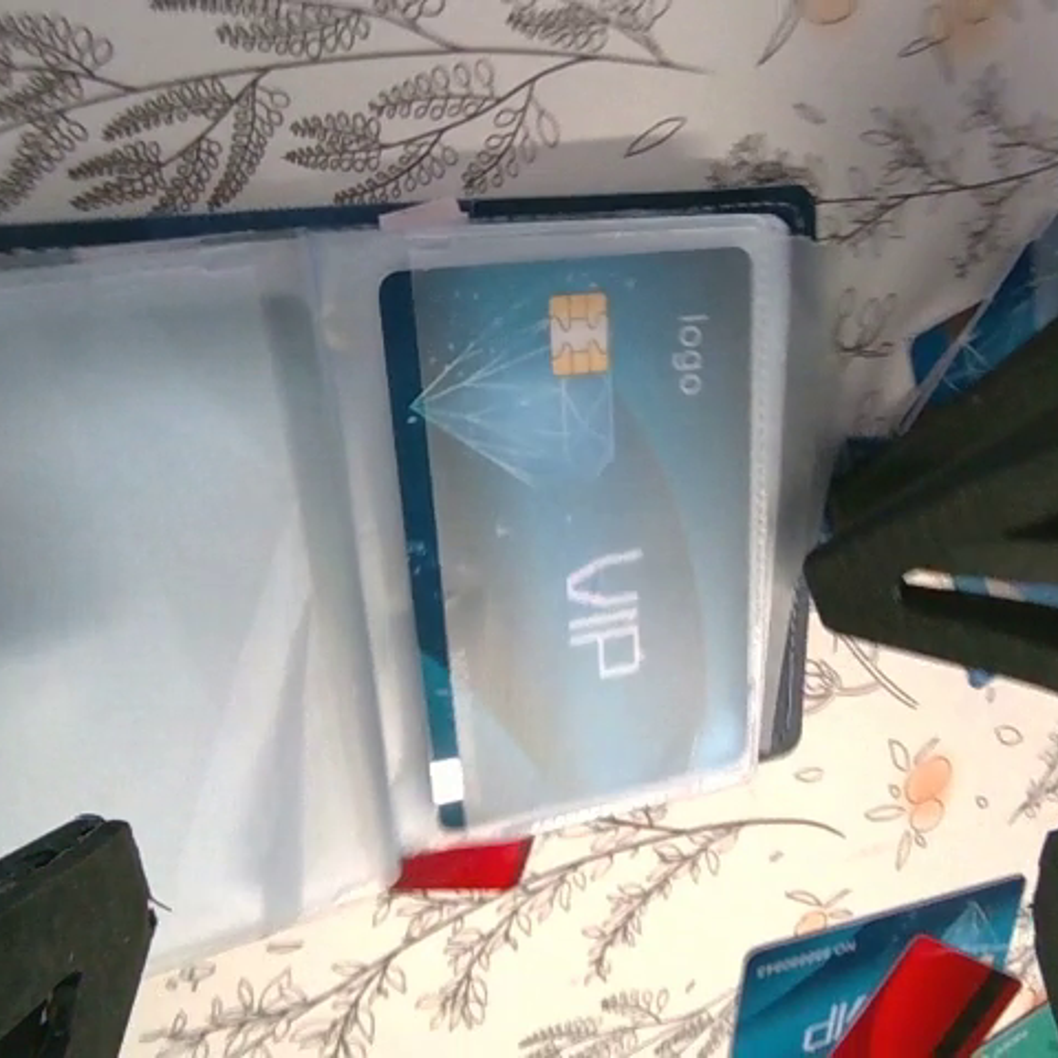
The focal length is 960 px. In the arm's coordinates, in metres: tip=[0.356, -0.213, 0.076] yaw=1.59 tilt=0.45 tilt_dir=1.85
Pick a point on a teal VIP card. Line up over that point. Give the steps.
Teal VIP card: at (585, 519)
Spot straight below the gripper: (444, 661)
Offset right in the image ≈ 0.021 m
Offset up in the image ≈ 0.019 m
Image right, in the arm's axes = (cos(yaw), sin(yaw)) = (cos(1.59), sin(1.59)) = (-0.019, 1.000)
Image up, in the arm's axes = (-sin(yaw), cos(yaw)) = (-1.000, -0.019)
Move = offset right × image right + offset up × image up = 0.021 × (-0.019, 1.000) + 0.019 × (-1.000, -0.019) = (-0.019, 0.021) m
New position = tip + move = (0.356, -0.213) + (-0.019, 0.021) = (0.337, -0.192) m
Length of the move = √((-0.019)² + 0.021²) = 0.028 m
Lined up to begin with (within 0.02 m)? 0.028 ≥ 0.02, so no
